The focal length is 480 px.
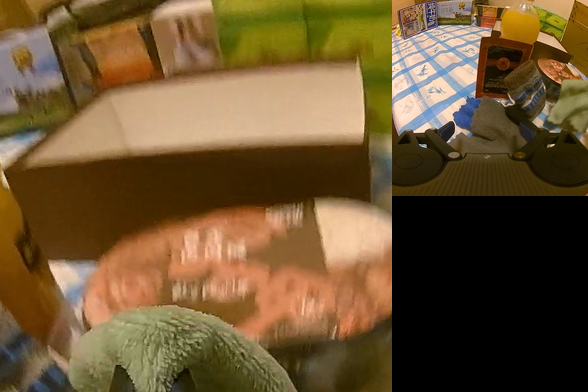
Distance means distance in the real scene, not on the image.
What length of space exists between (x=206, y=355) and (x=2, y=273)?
227 mm

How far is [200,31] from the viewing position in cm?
69.8

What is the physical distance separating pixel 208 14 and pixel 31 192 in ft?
1.270

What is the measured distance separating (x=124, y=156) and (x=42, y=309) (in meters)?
0.143

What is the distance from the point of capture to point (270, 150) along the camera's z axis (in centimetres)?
35.7

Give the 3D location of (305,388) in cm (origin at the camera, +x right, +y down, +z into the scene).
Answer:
(6.7, 11.2, 26.7)

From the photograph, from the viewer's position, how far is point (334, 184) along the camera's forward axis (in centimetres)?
35.5

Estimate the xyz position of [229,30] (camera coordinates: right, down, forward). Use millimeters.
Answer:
(49, -229, 642)

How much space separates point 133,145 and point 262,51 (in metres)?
0.222

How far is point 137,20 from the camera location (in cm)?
82.1

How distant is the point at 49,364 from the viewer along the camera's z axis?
0.874 ft

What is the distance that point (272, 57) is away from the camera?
62.5 centimetres

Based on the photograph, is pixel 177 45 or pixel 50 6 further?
pixel 50 6

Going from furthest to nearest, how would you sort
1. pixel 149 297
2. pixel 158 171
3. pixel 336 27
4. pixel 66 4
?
1. pixel 66 4
2. pixel 336 27
3. pixel 158 171
4. pixel 149 297

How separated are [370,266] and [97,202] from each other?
0.837 feet

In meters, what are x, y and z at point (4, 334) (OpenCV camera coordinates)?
(-0.112, 0.080, 0.261)

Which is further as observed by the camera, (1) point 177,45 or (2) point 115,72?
(2) point 115,72

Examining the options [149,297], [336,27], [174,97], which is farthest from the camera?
[174,97]

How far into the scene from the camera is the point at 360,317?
0.767ft

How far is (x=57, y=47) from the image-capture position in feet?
2.852

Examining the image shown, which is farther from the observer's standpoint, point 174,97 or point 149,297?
point 174,97

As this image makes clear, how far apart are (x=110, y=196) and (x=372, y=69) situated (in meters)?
0.360

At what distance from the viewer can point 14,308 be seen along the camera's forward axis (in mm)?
308
